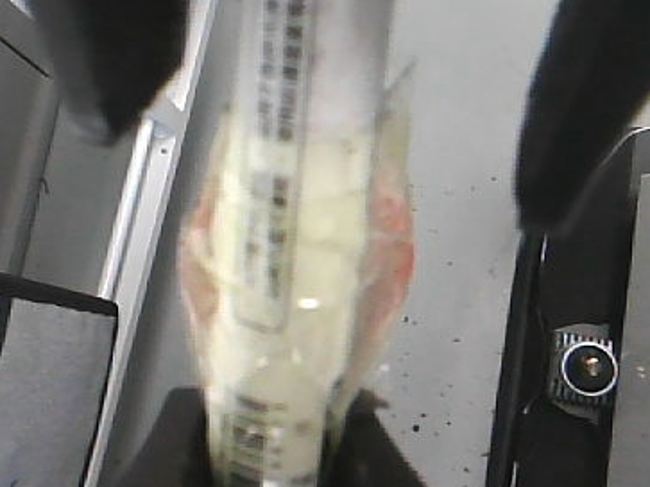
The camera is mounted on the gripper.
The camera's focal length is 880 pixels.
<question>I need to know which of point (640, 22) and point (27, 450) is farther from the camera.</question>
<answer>Point (27, 450)</answer>
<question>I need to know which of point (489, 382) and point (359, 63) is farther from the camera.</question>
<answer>Point (489, 382)</answer>
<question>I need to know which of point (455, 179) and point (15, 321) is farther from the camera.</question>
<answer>Point (455, 179)</answer>
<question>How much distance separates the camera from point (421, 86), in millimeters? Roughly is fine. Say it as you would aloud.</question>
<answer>One thousand sixty-eight millimetres</answer>
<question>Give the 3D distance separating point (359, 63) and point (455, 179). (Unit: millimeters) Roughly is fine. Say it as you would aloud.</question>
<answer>Nine hundred eighty-one millimetres</answer>
